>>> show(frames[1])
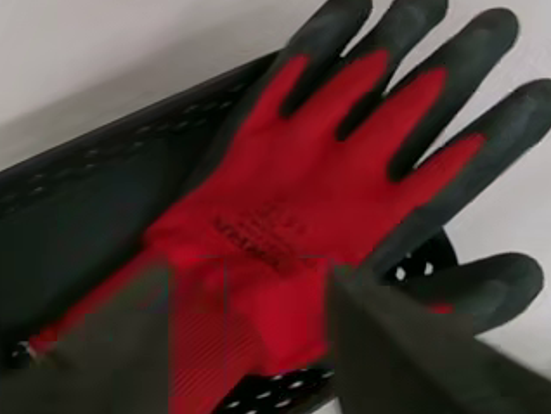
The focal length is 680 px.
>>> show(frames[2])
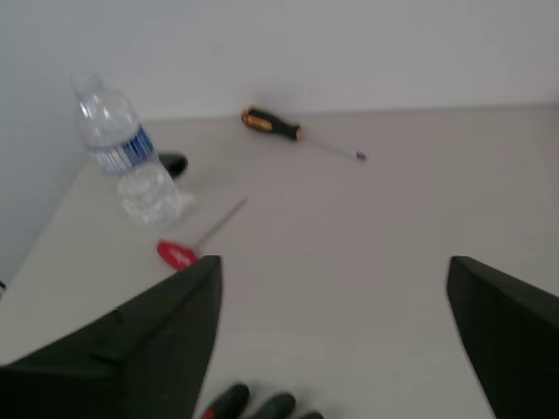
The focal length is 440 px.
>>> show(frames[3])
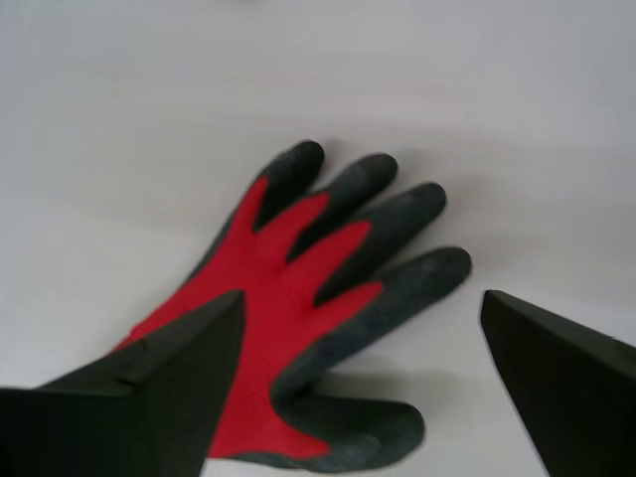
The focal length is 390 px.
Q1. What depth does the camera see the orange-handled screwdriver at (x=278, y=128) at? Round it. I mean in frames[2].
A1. The estimated depth of the orange-handled screwdriver at (x=278, y=128) from the camera is 61 centimeters.

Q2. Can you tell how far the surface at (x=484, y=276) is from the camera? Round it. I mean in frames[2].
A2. Judging by eye, the surface at (x=484, y=276) is 9 centimeters from the camera.

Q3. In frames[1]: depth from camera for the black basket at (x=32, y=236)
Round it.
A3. From the lens, the black basket at (x=32, y=236) is about 30 centimeters away.

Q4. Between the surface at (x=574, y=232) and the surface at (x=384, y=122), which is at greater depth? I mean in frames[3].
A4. Given the surface at (x=574, y=232) and the surface at (x=384, y=122), the farther one from the lens is the surface at (x=384, y=122).

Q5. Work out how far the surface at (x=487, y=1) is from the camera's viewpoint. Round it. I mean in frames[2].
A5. The distance from the camera to the surface at (x=487, y=1) is 49 centimeters.

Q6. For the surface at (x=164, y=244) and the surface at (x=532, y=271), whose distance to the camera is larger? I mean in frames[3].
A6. Of the surface at (x=164, y=244) and the surface at (x=532, y=271), the more remote from the camera is the surface at (x=164, y=244).

